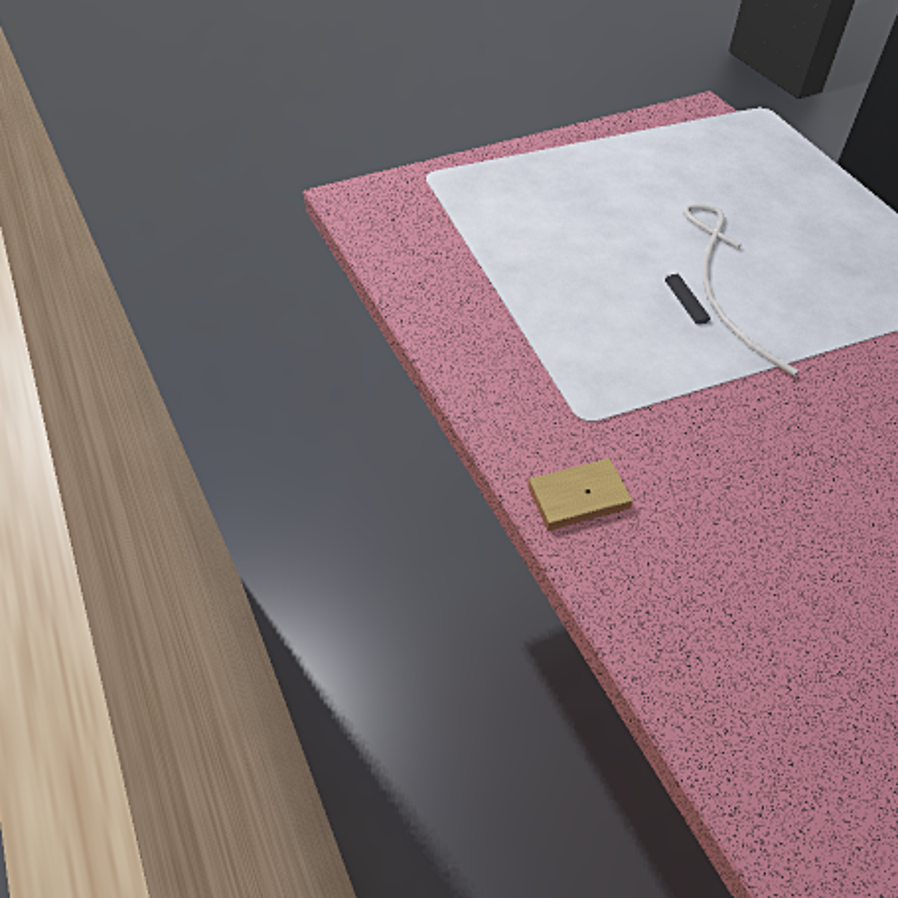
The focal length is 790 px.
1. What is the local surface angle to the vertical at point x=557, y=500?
Roughly 90 degrees.
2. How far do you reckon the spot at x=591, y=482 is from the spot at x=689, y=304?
Roughly 22.6 cm.
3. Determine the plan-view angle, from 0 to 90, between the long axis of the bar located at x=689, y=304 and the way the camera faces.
Roughly 15 degrees.
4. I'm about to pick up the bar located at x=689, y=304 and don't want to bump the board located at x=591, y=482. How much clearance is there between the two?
Roughly 18.3 cm.
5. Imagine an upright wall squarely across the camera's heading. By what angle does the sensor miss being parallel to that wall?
Roughly 50 degrees.
